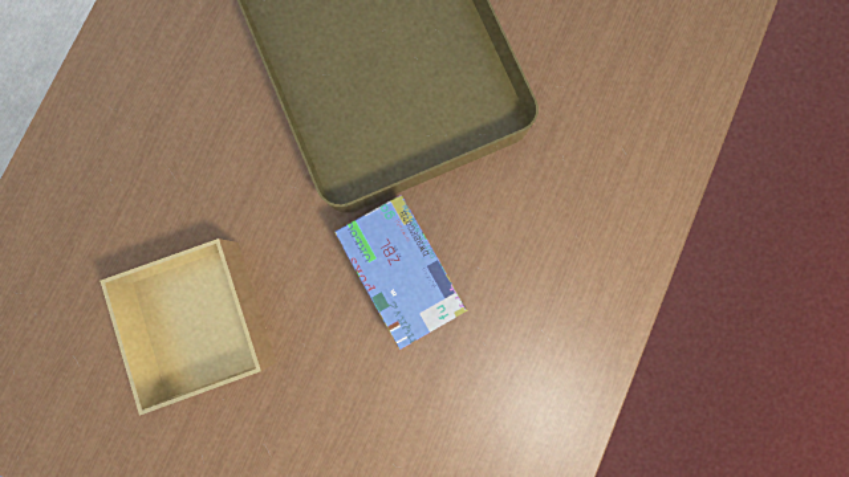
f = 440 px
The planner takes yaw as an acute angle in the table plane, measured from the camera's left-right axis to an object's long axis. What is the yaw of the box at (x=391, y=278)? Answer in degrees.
Around 60°
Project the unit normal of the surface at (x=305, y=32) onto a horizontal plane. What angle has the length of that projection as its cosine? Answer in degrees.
Around 90°
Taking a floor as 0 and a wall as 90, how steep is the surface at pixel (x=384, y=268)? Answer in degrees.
Around 0°
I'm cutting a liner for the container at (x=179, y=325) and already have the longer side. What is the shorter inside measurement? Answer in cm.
Around 9.8 cm
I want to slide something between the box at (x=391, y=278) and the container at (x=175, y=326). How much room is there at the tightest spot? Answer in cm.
Around 9.5 cm
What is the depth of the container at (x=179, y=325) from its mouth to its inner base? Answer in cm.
Around 3.6 cm
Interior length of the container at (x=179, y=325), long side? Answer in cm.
Around 11.1 cm
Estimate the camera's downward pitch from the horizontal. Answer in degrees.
Around 85°
